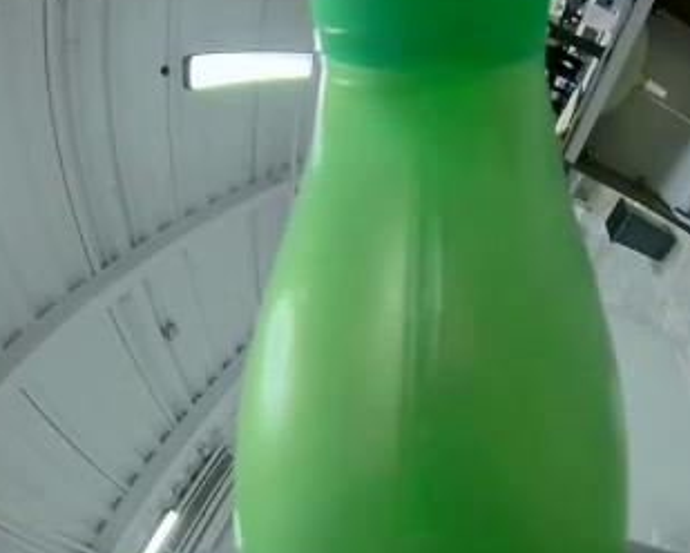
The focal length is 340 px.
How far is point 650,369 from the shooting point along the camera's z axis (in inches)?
31.26

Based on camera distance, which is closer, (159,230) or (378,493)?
(378,493)

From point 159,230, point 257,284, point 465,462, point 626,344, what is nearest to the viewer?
point 465,462

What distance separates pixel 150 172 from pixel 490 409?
2.676m

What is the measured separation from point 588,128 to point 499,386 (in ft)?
4.275

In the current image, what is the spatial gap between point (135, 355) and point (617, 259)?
11.715 feet

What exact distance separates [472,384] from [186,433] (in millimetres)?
3743

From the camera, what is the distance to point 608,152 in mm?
1265

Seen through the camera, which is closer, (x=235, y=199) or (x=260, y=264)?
(x=235, y=199)

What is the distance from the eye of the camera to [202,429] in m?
3.199

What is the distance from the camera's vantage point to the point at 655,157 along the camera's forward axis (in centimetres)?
114.7

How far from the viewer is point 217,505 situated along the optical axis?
3.414 m

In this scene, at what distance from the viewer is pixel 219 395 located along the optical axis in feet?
11.330

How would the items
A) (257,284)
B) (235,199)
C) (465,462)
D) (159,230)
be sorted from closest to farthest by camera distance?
(465,462)
(159,230)
(235,199)
(257,284)

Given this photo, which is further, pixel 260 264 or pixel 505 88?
pixel 260 264

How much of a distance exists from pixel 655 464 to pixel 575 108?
3.843 ft

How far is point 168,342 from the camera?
9.313 ft

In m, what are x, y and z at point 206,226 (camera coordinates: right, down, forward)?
(-1.051, -0.397, 2.669)

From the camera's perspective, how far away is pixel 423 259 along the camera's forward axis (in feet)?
0.149

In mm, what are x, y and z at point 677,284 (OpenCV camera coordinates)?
(1442, -52, 1050)

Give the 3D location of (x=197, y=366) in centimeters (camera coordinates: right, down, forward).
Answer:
(-147.9, 82.5, 328.8)

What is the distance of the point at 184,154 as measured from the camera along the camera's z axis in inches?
97.16

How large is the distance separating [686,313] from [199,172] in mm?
3148
